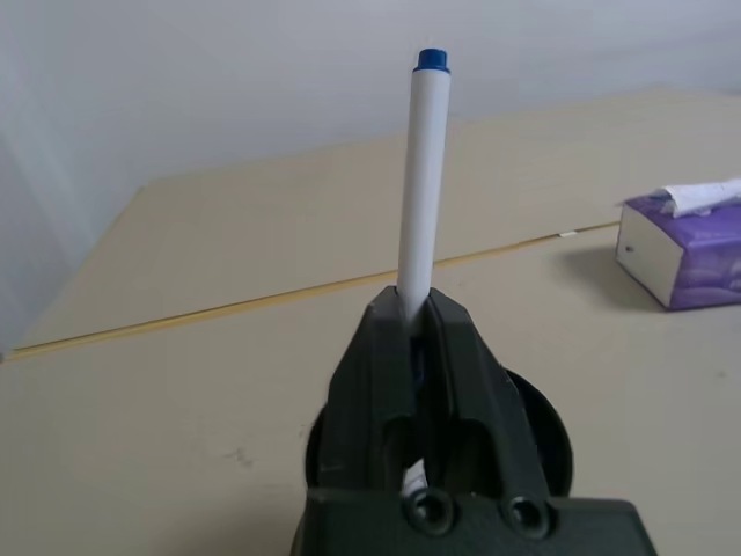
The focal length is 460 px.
The true length of the white marker, not its pixel size, is 2.7 in.
Relative to the camera, the white marker sits at a depth of 4.5 in.
